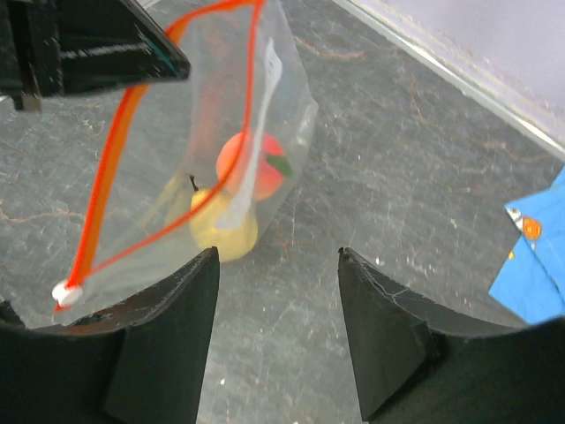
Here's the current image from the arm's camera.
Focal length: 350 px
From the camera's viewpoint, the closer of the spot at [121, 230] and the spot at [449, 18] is the spot at [121, 230].
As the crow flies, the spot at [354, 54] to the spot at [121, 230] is 47.0 centimeters.
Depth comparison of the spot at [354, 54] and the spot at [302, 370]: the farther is the spot at [354, 54].
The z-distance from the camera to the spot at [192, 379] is 10.3 centimeters.
